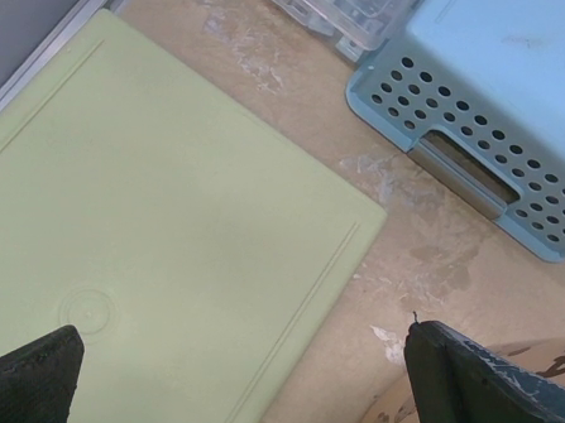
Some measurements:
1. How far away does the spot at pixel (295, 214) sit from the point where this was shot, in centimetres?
28.4 centimetres from the camera.
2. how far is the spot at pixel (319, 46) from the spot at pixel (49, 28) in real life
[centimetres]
About 20.1 centimetres, straight-line.
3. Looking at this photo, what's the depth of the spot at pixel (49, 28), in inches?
Its depth is about 16.1 inches.
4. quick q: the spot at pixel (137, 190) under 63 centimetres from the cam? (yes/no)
yes
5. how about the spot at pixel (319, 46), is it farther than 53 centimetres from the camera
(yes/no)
no
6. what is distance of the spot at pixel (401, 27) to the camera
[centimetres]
Somewhere near 33.4 centimetres.
